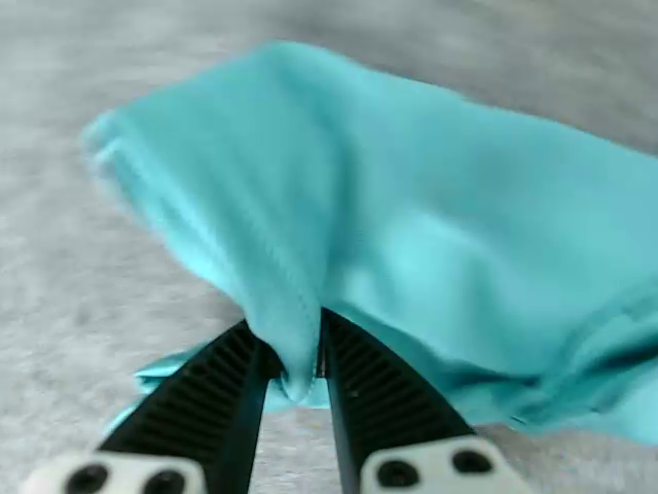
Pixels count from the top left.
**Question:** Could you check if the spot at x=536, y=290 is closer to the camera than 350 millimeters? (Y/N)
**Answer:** Y

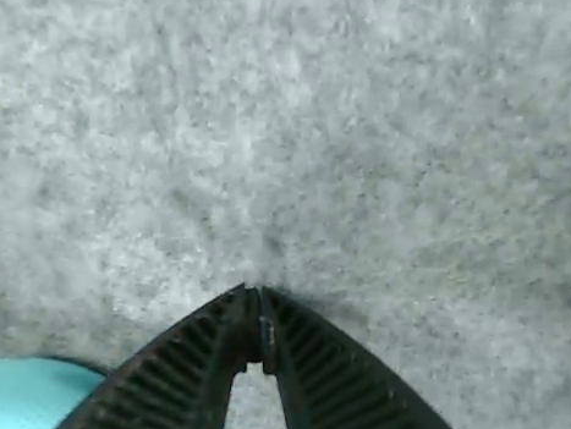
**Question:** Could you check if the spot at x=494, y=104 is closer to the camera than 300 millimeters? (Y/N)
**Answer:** Y

